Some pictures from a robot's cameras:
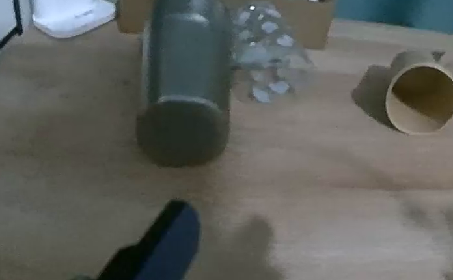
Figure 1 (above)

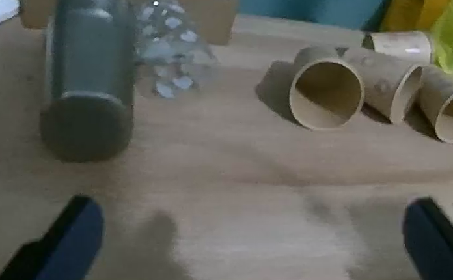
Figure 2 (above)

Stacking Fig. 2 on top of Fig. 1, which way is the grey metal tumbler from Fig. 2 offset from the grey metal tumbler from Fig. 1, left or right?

Left

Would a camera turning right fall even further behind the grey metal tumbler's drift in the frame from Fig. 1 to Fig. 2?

Yes

